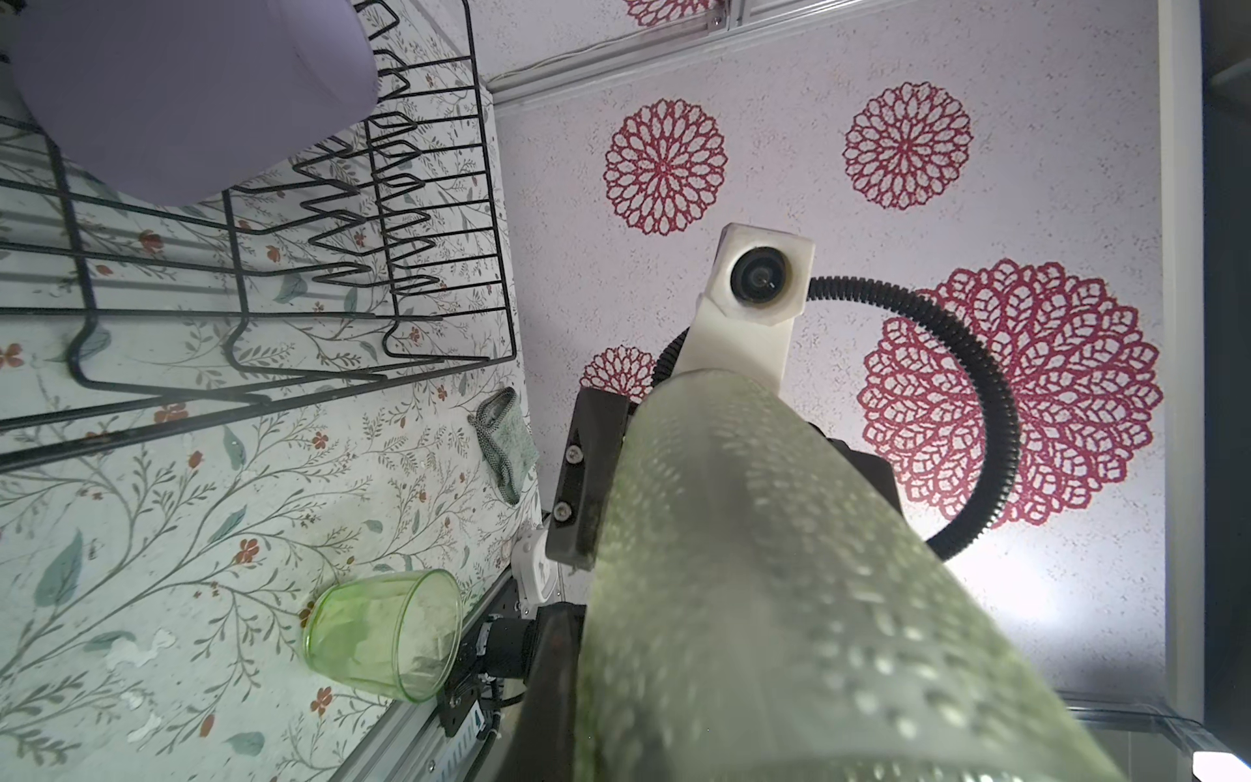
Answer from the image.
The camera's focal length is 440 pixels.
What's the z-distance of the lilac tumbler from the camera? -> 18.7 cm
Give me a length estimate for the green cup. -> 10.9 cm
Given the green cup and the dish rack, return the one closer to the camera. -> The green cup
